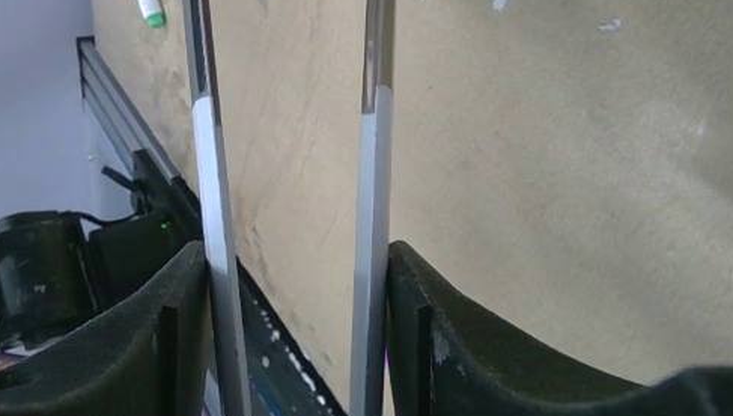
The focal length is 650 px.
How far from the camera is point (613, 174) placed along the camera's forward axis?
17.3 cm

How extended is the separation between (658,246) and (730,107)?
0.127 feet

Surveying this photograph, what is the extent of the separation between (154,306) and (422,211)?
0.509 feet

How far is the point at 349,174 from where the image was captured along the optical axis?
281 mm

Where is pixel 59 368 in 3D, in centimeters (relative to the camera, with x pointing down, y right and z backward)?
(1.9, -3.6, -7.4)

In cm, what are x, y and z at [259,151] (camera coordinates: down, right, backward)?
(-3.1, -5.9, -35.1)

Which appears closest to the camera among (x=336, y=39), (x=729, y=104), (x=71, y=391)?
(x=71, y=391)

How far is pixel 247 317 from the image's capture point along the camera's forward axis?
0.42 m

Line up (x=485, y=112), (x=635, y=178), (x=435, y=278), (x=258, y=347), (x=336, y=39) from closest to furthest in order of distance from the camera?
(x=435, y=278) → (x=635, y=178) → (x=485, y=112) → (x=336, y=39) → (x=258, y=347)

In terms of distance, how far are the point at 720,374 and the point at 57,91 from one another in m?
0.73

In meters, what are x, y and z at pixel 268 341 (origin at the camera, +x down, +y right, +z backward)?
(0.081, -0.061, -0.398)

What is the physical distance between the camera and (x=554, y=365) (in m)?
0.08

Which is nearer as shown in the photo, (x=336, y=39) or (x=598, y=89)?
(x=598, y=89)

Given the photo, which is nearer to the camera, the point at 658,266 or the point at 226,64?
the point at 658,266

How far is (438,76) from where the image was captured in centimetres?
21.8

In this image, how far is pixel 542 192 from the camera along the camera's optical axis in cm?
19.5

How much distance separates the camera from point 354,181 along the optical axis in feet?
0.92

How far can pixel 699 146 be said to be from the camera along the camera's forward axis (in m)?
0.15

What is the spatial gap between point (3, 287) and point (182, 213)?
13.3cm

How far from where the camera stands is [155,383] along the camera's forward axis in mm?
84

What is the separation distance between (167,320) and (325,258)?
0.732 feet

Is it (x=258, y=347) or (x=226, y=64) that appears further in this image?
(x=258, y=347)

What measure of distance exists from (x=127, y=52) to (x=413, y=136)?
369 millimetres
